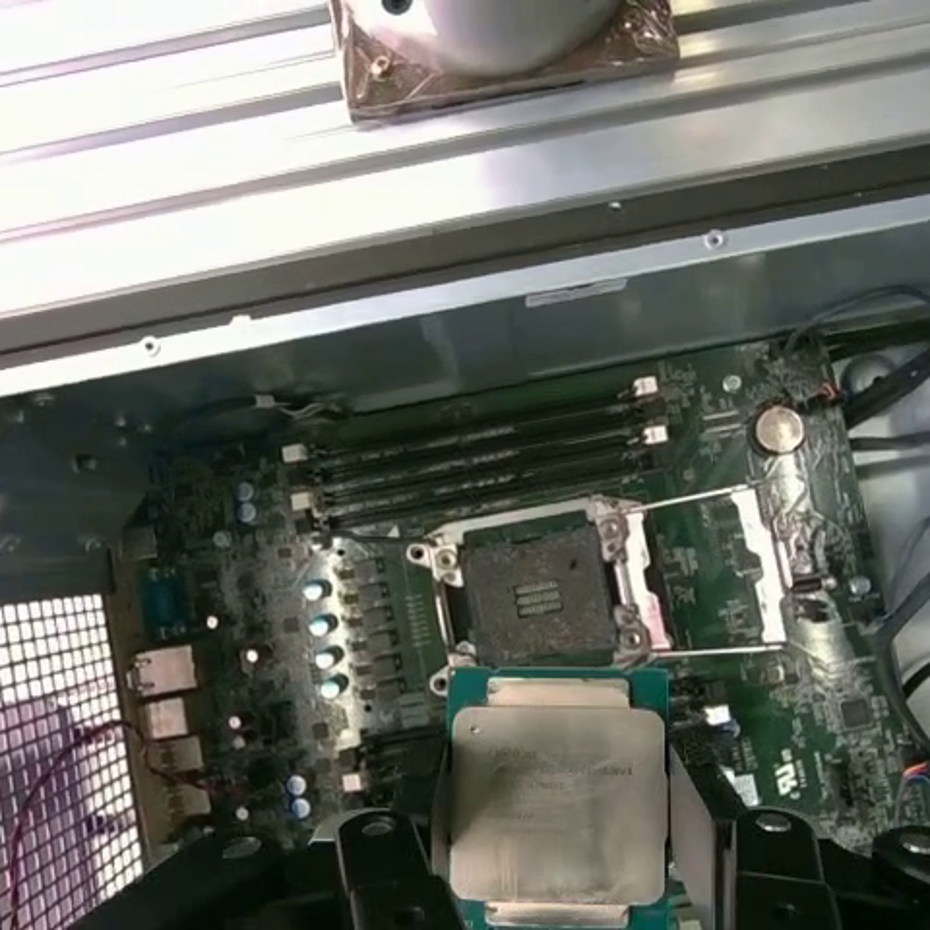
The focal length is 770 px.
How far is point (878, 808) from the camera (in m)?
0.315
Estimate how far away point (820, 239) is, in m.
0.183
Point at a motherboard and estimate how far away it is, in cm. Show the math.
Pixel: (636, 514)
Endpoints: (139, 689), (877, 586)
Span in the image = √((877 − 139)² + (689 − 586)²) = 745 px
Actual span ≈ 30.1 cm
Depth = focal length × actual span ÷ span in the image = 770 × 30.1 ÷ 745 = 31.1 cm
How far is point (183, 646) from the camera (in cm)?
30.0
